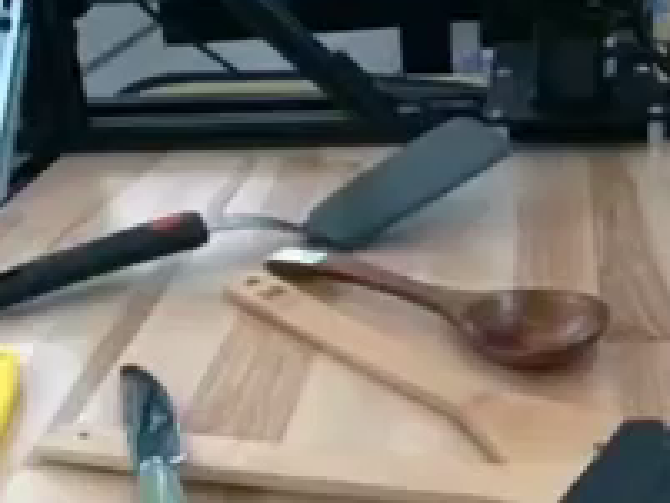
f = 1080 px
1. depth of point x=545, y=131
~744 millimeters
2. Depth of point x=498, y=384 from the viewer?
~460 millimeters
3. Distance, point x=301, y=234 to point x=545, y=131?
~210 millimeters
